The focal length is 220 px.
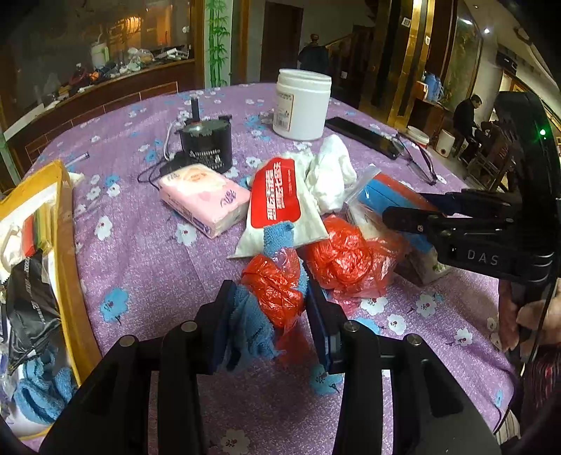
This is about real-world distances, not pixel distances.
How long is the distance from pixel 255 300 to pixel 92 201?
0.240m

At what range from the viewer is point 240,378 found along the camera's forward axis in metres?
0.107

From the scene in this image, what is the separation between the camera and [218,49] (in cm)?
92.6

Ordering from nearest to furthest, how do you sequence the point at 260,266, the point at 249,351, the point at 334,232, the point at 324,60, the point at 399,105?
the point at 249,351 < the point at 260,266 < the point at 334,232 < the point at 399,105 < the point at 324,60

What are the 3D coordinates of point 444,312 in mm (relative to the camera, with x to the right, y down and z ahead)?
(156, 74, 134)

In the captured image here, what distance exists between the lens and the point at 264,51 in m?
3.471

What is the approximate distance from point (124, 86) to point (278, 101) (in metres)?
0.962

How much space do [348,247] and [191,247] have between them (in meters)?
0.120

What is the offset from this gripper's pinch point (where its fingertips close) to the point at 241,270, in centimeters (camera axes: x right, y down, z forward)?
(-2.0, -0.4, 2.6)

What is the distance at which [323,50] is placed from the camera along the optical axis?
2217 mm

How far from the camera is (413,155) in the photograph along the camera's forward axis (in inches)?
13.11

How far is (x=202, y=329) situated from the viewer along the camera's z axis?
7.4cm

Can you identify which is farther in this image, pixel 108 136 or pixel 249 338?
pixel 108 136

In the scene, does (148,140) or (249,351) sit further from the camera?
(148,140)

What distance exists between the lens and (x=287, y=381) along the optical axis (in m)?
0.107

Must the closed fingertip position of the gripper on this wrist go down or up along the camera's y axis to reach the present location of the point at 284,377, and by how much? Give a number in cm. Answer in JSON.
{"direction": "down", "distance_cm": 5.6}

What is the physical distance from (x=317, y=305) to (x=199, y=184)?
13.9 cm

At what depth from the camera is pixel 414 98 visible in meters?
1.569

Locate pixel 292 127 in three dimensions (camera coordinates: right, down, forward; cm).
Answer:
(3.5, -15.5, 30.3)

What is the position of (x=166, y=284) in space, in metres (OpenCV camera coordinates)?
(-0.078, 0.041, 0.146)

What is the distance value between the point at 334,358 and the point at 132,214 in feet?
0.700

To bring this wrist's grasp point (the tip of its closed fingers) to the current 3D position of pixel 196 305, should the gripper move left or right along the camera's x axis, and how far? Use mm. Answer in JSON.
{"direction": "left", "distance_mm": 50}

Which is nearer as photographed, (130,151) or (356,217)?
(356,217)

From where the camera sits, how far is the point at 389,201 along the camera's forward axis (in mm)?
169

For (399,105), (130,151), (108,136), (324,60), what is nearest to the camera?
(130,151)

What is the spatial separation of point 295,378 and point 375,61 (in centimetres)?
243.1

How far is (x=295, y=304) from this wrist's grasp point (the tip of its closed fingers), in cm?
2.8
